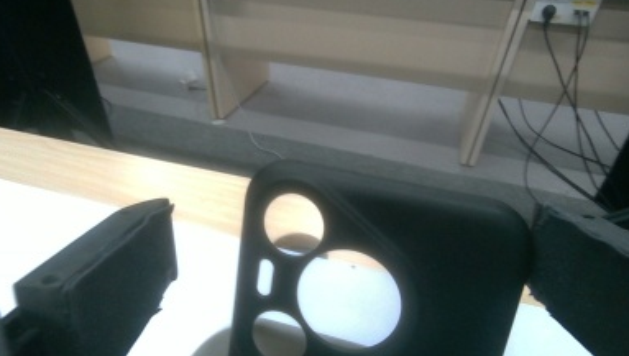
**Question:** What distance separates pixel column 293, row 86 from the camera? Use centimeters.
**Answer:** 213

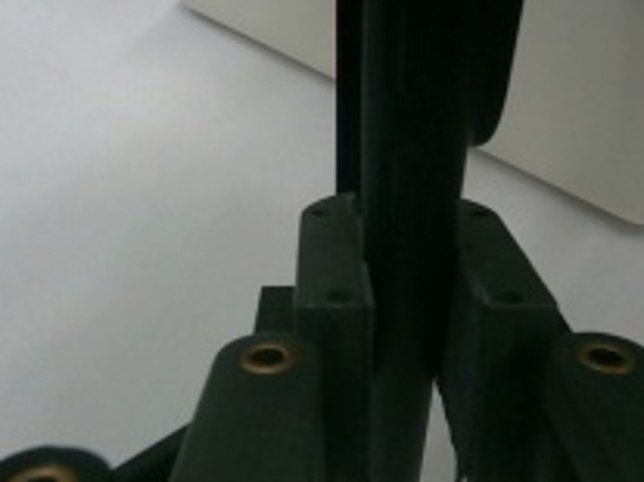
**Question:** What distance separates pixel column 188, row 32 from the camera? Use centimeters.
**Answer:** 34

